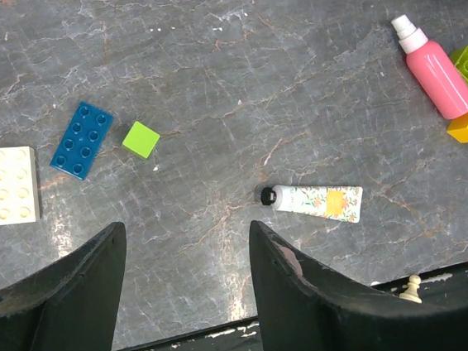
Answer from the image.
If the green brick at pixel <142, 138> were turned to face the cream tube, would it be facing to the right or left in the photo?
right

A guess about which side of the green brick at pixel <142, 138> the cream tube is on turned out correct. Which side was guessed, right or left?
right

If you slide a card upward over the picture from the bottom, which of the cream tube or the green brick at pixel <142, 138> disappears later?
the green brick

